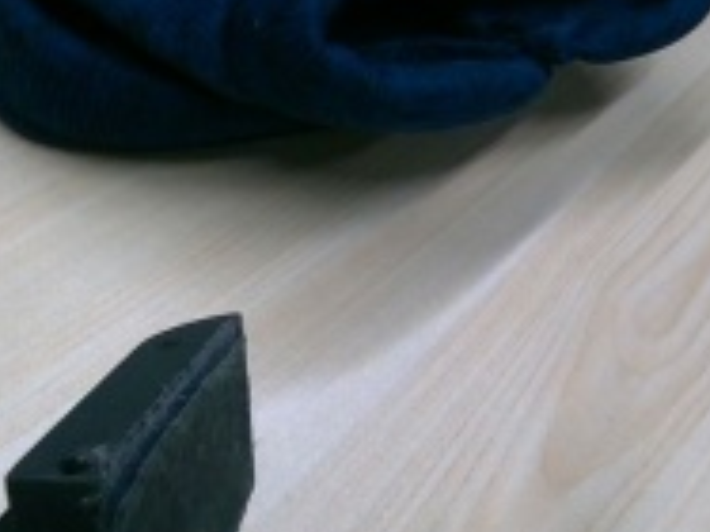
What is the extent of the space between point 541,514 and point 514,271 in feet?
0.211

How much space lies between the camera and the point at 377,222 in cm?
20.1

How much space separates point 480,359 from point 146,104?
8.9 centimetres

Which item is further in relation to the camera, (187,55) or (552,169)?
(552,169)

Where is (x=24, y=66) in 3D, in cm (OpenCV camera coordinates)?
(-6.8, -4.1, 18.6)

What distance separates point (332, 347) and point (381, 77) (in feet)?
0.181

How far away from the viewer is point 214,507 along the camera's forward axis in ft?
0.278

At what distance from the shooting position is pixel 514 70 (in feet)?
0.616

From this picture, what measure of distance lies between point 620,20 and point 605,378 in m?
0.096

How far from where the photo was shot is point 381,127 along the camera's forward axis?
0.167 m

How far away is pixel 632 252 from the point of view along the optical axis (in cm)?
20.7

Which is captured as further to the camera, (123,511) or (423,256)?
(423,256)

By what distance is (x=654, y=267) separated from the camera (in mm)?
204

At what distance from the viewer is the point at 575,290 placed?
0.195 m

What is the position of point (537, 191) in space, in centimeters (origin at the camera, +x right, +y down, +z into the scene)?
(4.9, -2.0, 21.9)

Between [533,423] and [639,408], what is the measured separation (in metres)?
0.026

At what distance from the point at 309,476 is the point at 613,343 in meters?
0.078

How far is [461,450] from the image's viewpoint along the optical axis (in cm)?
15.9

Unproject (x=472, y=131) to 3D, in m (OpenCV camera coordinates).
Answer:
(0.034, -0.038, 0.232)

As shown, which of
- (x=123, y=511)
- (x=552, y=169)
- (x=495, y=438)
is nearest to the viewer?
(x=123, y=511)

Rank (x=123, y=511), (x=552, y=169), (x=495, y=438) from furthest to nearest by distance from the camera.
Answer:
(x=552, y=169), (x=495, y=438), (x=123, y=511)

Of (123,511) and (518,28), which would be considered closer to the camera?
(123,511)

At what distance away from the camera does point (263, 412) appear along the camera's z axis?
0.160 meters
